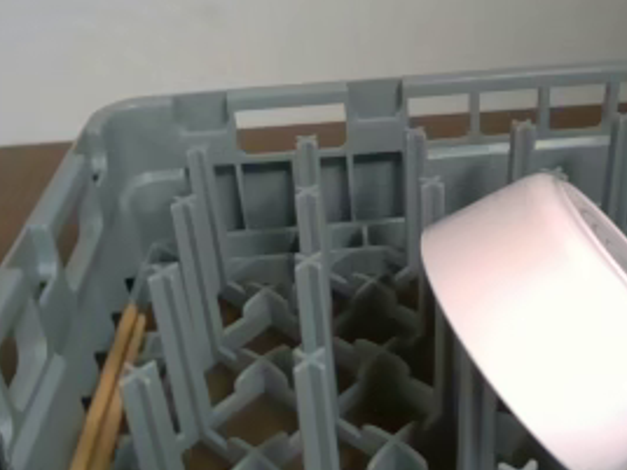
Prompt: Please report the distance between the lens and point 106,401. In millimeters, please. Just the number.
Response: 329

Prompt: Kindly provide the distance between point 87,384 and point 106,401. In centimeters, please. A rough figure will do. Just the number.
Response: 1

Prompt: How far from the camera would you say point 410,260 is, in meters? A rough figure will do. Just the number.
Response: 0.41

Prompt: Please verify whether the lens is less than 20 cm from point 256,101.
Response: no

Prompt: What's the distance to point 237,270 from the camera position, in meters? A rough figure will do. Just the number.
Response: 0.43

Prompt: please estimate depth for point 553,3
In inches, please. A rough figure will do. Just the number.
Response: 23

